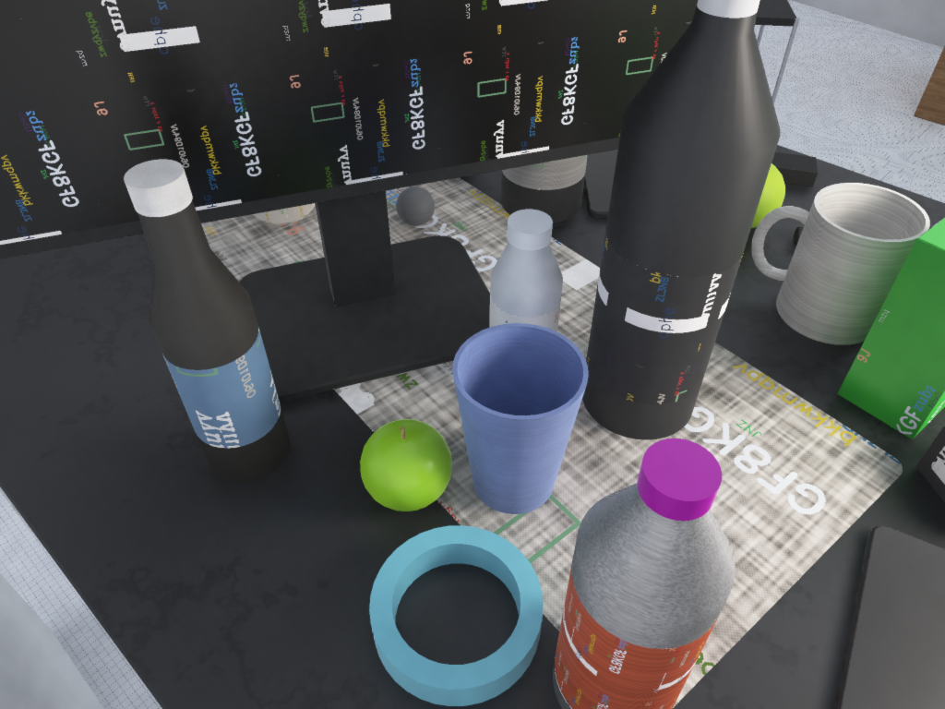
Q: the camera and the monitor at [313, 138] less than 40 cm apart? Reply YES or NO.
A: NO
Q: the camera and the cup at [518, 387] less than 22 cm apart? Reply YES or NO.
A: NO
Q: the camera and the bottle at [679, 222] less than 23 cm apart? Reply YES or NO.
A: NO
